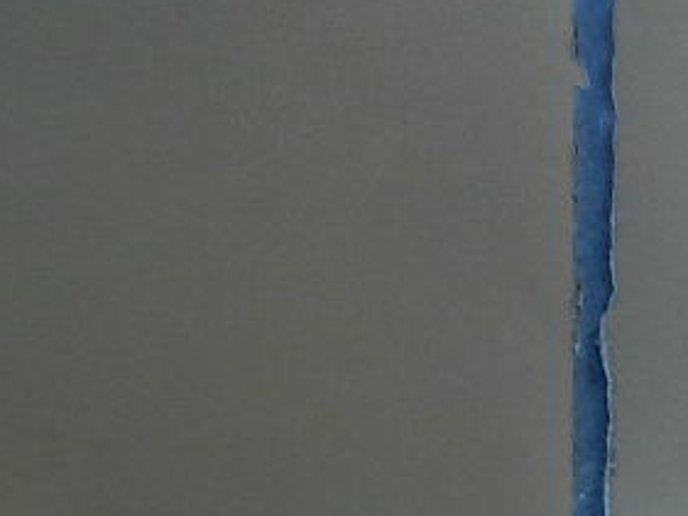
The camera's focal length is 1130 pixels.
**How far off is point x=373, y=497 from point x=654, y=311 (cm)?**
7.8 centimetres

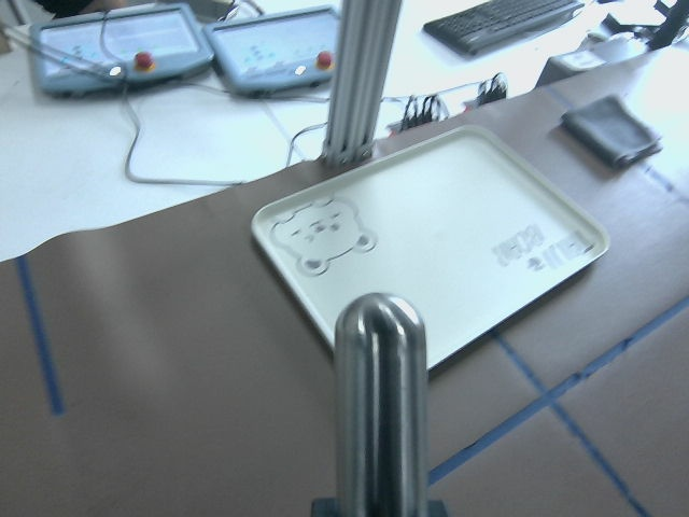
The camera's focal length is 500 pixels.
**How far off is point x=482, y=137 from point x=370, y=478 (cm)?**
76.1 centimetres

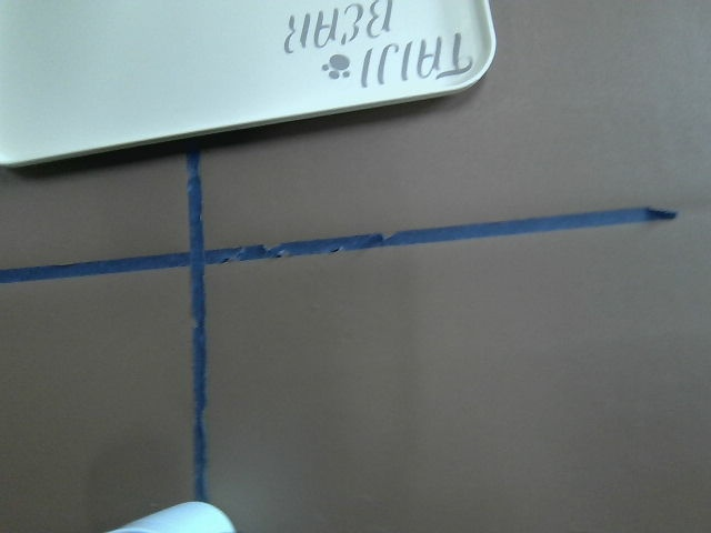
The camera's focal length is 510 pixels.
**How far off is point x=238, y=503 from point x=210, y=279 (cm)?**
14.8 centimetres

